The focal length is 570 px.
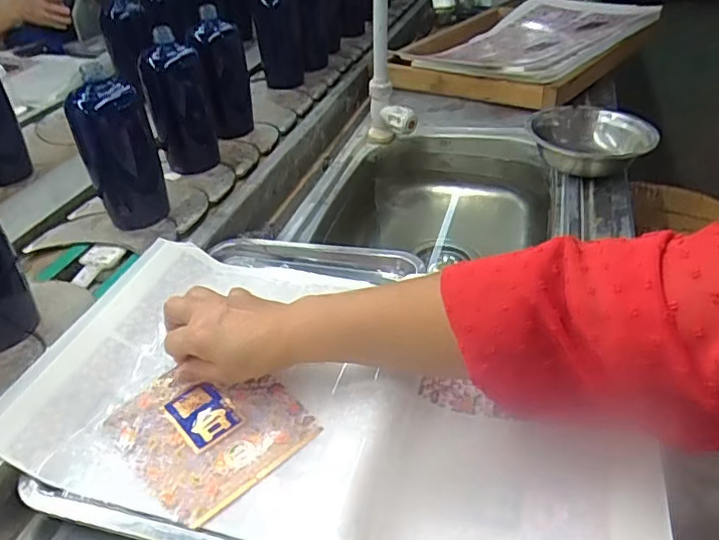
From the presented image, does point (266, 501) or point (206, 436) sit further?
point (206, 436)

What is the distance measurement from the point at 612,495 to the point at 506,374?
115mm

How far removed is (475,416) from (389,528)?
0.397ft

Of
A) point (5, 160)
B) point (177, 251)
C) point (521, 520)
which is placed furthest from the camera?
point (5, 160)

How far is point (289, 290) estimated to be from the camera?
60.7cm

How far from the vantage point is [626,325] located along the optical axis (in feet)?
0.980

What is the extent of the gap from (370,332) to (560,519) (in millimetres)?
177

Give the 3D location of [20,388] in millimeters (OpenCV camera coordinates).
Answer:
(-279, 98, 467)

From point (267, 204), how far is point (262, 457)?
450mm

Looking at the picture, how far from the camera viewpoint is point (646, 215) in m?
1.149

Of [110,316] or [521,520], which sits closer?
[521,520]

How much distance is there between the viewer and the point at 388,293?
41.3 centimetres

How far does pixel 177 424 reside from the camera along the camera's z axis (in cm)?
46.2

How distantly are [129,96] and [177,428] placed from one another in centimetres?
40.6

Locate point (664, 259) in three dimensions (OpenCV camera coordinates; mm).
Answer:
(159, -6, 295)

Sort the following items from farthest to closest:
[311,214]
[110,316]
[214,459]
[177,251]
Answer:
[311,214], [177,251], [110,316], [214,459]

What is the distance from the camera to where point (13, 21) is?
154.0cm

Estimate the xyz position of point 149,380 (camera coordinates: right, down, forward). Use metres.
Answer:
(-0.190, 0.100, 0.514)

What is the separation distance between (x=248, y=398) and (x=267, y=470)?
75 millimetres

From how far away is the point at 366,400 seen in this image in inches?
17.56

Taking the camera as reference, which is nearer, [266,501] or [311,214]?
[266,501]

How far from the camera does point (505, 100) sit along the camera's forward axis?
3.314ft

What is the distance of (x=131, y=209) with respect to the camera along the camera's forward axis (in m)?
0.717
